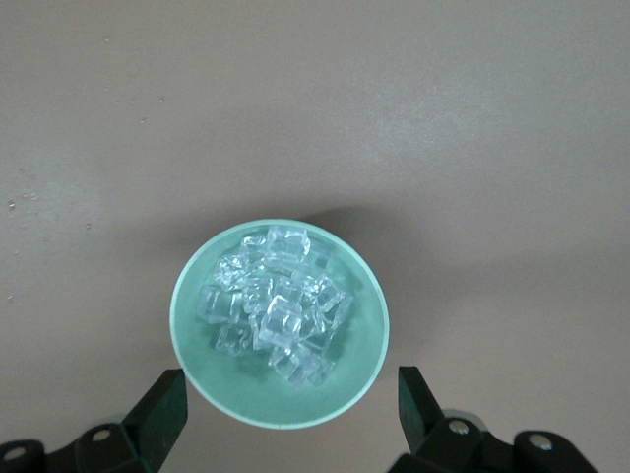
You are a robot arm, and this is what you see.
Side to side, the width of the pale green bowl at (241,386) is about 13.3 cm.
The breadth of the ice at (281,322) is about 2.6 cm.
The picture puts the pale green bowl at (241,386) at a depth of 26.0 cm.
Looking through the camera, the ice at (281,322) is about 25.6 cm away.
